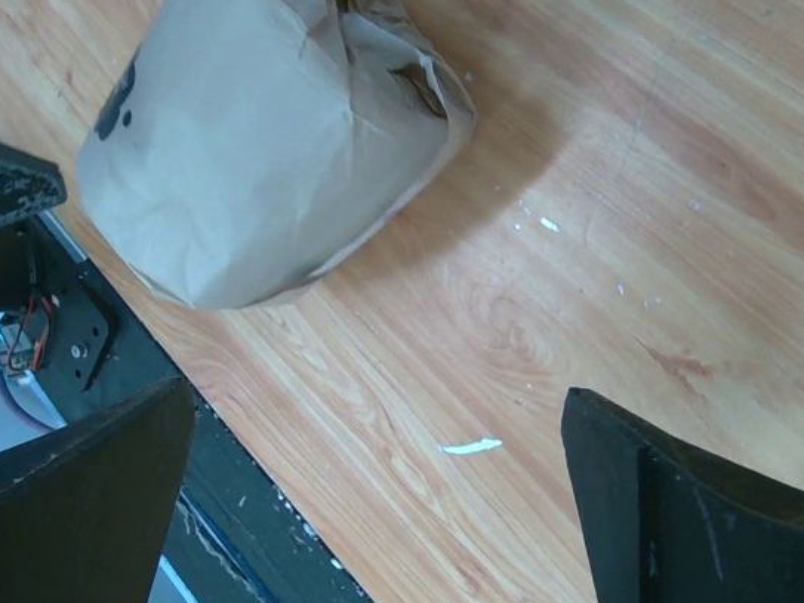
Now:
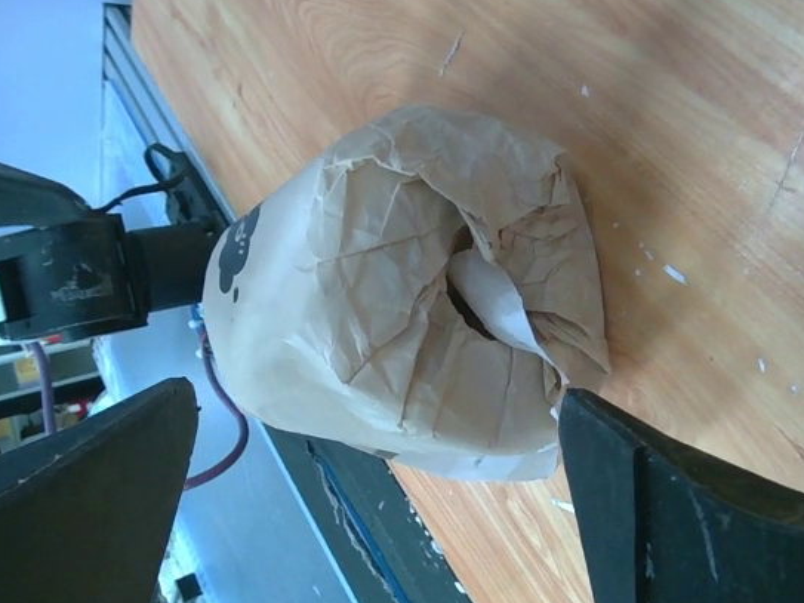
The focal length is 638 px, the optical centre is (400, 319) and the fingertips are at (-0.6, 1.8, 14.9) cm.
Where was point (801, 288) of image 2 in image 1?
[648, 224]
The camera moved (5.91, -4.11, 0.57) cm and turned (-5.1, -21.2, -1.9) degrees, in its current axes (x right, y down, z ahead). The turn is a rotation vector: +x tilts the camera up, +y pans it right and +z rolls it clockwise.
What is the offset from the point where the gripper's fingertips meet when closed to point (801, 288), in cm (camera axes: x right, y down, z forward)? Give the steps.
Same point in image 1: (648, 224)
Lens distortion: small
With the camera's turn undone = (648, 224) rotated by (5.1, 21.2, 1.9) degrees = (999, 146)
Shift in x = 999 - 801 = 198 px
Pixels from centre = 999 - 400 = 599 px
Depth = (focal length * move right - pixels from centre * move ahead) / shift = (638 * 5.91 - 599 * 0.57) / 198 = (3770.58 - 341.43) / 198 = 3429.15 / 198 = 17.3 cm
Right of the camera = (x - centre x) * depth / focal length = (801 - 400) * 17.3 / 638 = 10.9 cm
Down from the camera = (y - centre y) * depth / focal length = (288 - 319) * 17.3 / 638 = -0.8 cm
Offset = (right, down, depth) - fingertips = (10.9, -0.8, 17.3) - (-0.6, 1.8, 14.9) = (11.5, -2.6, 2.4) cm
Between the fingers? no
